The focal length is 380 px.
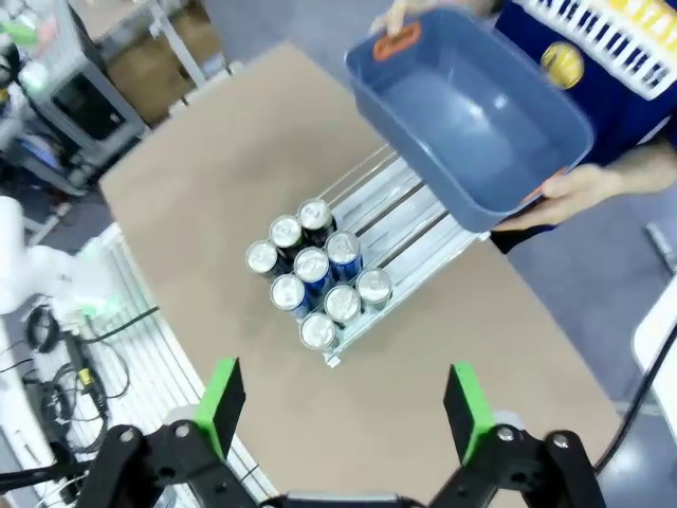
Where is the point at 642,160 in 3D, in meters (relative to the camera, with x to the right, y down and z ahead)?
(0.434, -0.146, 0.403)

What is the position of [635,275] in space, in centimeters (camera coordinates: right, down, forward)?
(147.8, 6.4, 147.9)

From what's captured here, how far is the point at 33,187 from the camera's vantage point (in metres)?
1.806

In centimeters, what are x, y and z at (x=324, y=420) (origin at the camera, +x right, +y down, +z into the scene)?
(-2.3, 28.0, 63.7)

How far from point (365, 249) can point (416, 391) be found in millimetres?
272

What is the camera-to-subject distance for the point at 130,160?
81.9 cm

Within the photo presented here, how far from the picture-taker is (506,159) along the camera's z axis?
18.52 inches

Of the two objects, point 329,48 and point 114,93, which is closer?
point 114,93

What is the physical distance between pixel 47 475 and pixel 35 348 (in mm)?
482

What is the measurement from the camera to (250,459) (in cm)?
75.2

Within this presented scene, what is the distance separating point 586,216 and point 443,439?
4.968 ft

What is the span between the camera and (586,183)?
14.09 inches

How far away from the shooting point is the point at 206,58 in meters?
1.764

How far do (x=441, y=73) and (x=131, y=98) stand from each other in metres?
1.809

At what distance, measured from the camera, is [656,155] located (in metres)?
0.394

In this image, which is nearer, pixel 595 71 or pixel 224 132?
pixel 595 71

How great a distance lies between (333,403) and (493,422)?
0.584 m

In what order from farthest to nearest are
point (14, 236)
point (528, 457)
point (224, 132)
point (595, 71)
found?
1. point (224, 132)
2. point (14, 236)
3. point (595, 71)
4. point (528, 457)

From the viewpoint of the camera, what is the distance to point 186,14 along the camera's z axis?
1.637 metres

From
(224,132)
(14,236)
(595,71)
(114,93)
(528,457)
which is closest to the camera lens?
(528,457)

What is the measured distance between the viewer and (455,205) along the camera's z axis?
0.415 m

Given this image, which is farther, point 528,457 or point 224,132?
point 224,132

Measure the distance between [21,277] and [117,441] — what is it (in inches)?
30.45
